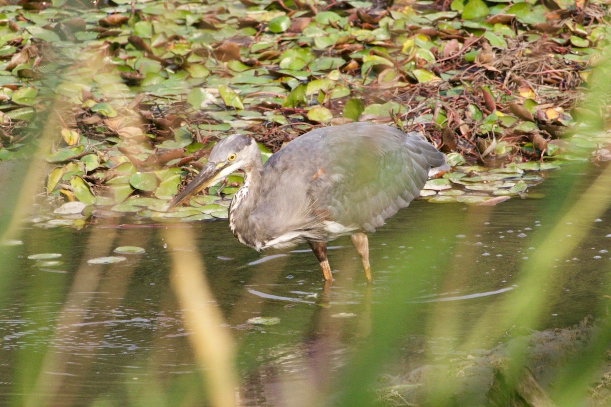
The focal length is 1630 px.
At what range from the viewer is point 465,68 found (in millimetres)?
15633

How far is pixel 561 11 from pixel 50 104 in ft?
48.7

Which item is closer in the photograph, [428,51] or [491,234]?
[491,234]

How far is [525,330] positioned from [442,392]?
30 centimetres

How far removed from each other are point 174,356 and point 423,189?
481cm

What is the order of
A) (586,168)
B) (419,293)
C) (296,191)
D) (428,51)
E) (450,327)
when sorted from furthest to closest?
(428,51) > (296,191) > (450,327) > (586,168) > (419,293)

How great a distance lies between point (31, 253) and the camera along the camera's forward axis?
34.2ft

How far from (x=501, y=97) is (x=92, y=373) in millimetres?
7937

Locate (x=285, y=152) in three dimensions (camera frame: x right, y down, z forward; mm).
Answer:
(-114, -295, 9469)

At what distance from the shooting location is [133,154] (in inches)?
507

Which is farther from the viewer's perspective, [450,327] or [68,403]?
[68,403]

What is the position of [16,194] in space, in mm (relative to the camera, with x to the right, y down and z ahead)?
(-593, -19, 3338)

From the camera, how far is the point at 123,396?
6750 millimetres

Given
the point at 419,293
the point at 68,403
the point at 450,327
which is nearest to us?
the point at 419,293

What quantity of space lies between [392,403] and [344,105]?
9.84 m

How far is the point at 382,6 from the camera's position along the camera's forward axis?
1819cm

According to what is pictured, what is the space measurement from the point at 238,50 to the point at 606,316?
45.0ft

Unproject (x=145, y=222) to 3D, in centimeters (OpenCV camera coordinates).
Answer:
(-112, 13, 1140)

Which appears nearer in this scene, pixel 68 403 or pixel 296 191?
pixel 68 403

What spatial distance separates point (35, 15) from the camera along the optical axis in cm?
1716

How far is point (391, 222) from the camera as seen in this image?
11.3 m

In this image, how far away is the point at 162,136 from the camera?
13.5m

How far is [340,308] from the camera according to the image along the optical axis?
9.03 meters
